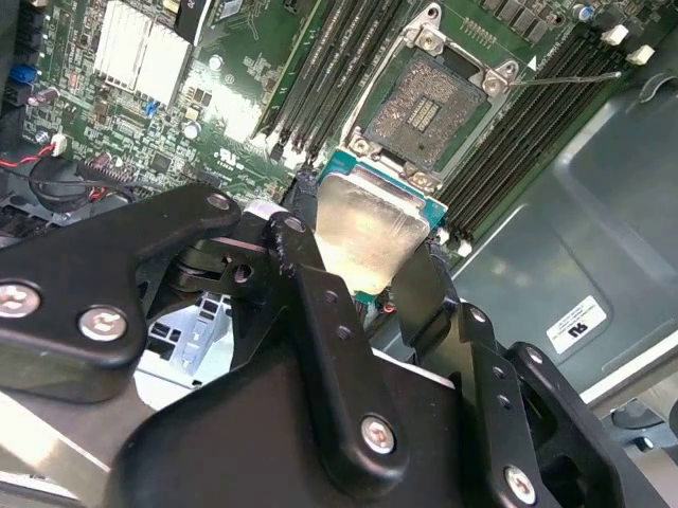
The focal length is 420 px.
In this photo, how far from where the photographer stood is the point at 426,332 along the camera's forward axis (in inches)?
4.96

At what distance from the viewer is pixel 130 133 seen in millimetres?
267

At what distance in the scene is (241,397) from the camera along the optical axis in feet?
0.209

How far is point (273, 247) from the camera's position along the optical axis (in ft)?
0.339

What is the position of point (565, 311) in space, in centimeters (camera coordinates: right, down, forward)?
(11.8, 3.1, 21.6)

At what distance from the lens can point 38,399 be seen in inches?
2.20

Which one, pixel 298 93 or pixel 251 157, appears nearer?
pixel 298 93

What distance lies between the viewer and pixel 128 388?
0.063m

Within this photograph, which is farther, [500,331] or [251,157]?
[251,157]

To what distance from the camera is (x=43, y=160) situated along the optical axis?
273mm

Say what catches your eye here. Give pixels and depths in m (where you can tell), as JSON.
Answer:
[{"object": "silver heatsink", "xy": [143, 58], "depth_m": 0.234}, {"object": "cpu", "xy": [366, 238], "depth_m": 0.147}, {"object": "thin wire lever", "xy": [572, 78]}]

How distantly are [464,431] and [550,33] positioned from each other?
235 millimetres

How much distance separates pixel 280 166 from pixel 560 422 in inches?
8.86

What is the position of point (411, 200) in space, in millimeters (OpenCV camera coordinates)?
(25, -18, 143)

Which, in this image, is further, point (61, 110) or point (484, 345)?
point (61, 110)

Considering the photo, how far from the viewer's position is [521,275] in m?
0.256

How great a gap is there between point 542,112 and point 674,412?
240 millimetres

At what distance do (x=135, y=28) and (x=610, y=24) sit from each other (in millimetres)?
250
